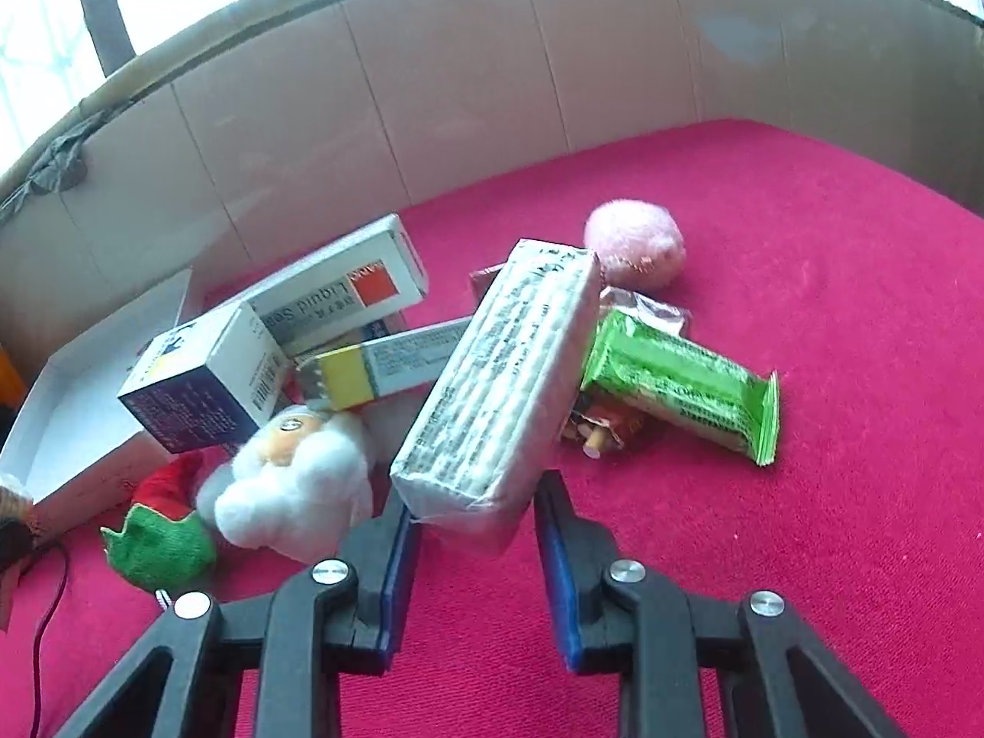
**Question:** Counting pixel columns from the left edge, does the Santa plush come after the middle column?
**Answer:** No

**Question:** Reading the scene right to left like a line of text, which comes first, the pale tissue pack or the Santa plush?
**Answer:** The pale tissue pack

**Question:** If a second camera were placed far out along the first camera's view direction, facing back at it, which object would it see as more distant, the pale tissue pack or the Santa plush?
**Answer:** The pale tissue pack

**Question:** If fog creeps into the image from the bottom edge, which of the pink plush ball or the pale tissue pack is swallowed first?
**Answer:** The pale tissue pack

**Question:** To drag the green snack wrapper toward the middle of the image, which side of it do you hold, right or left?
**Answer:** Left

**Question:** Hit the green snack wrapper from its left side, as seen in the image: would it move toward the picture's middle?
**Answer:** No

